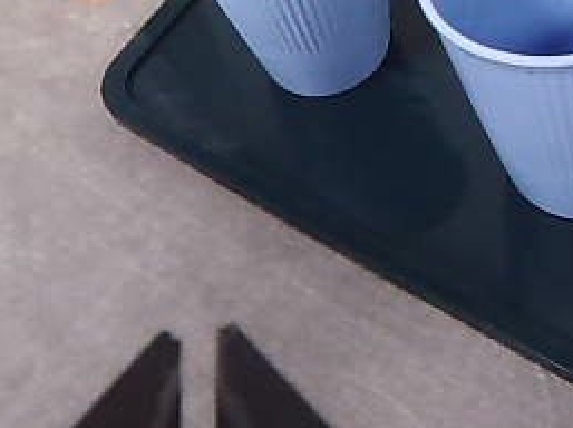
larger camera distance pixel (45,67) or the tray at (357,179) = pixel (45,67)
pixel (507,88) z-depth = 298 millimeters
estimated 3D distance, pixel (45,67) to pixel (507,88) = 265 millimeters
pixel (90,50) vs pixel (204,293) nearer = pixel (204,293)
